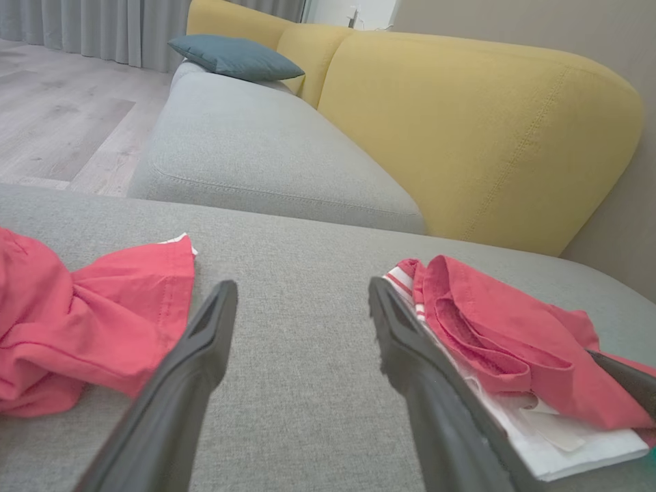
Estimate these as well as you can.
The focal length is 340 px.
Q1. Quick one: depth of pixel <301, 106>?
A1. 49.2 inches

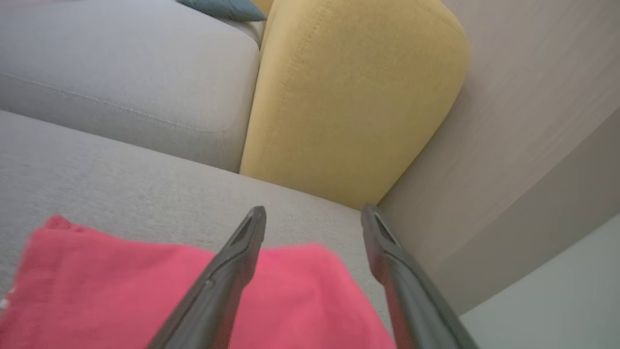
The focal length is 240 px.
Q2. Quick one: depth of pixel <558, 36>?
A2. 11.7 inches

